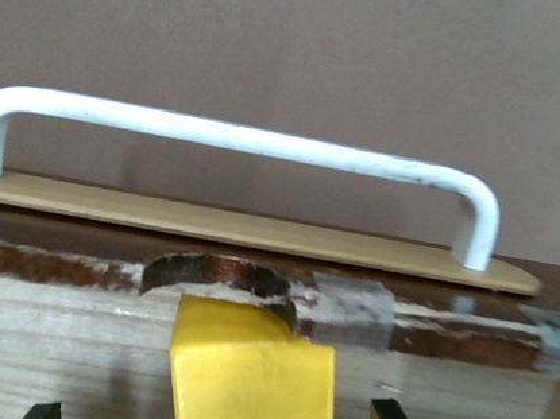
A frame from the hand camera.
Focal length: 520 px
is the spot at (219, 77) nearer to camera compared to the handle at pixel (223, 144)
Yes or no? No.
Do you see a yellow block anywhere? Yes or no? Yes.
